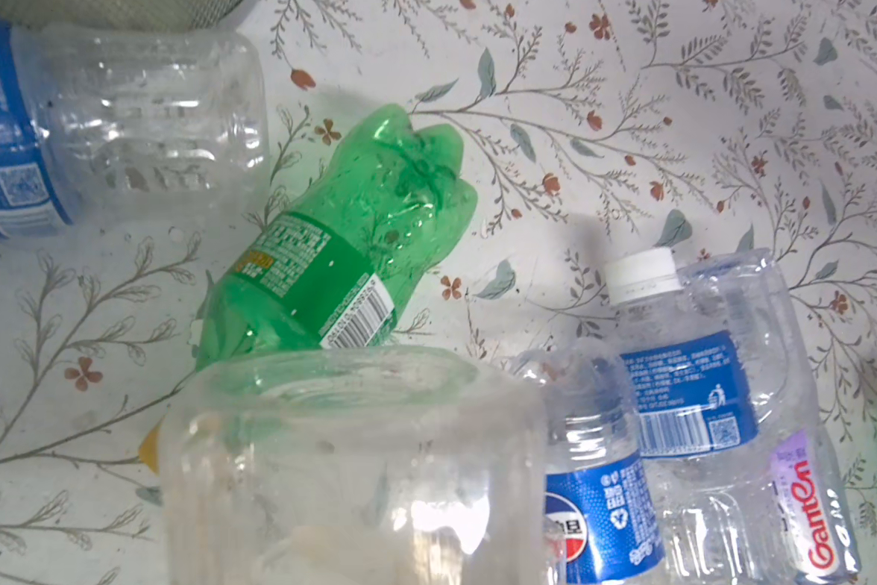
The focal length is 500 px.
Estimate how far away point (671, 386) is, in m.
0.21
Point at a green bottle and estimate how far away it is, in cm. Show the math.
Location: (318, 285)
Edge pixels: (284, 211), (400, 313)
Size in the image = sqrt((400 - 284)^2 + (313 - 211)^2) = 154 px
Actual size: about 5.3 cm
Distance = focal length * actual size / size in the image = 500 * 5.3 / 154 = 17.2 cm
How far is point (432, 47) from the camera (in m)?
0.26
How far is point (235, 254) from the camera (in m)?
0.22
